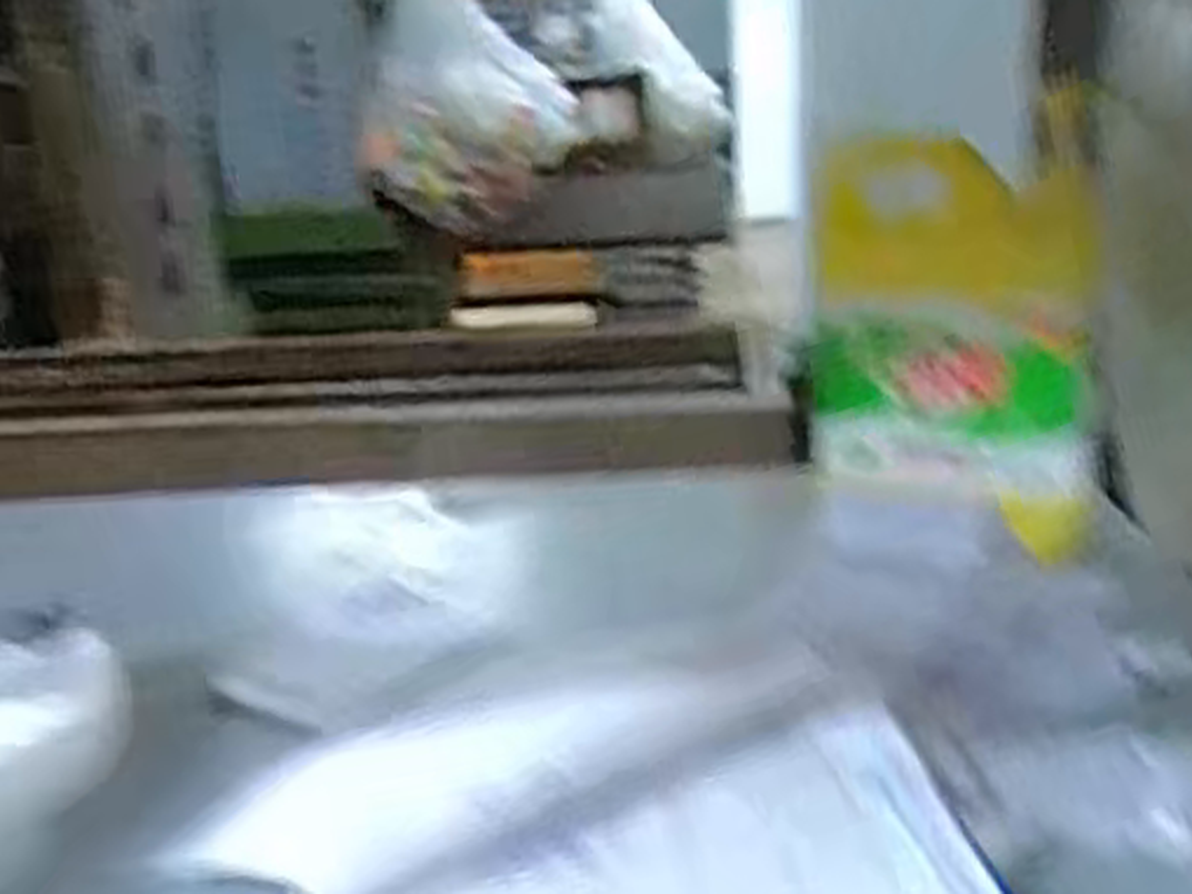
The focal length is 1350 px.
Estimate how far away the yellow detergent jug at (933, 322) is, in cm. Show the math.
Edges: (1056, 89), (1050, 564)
Actual span ≈ 24.9 cm
Apparent span = √((1056 - 1050)² + (564 - 89)²) = 475 px
Depth = focal length × actual span / apparent span = 1350 × 24.9 / 475 = 70.8 cm
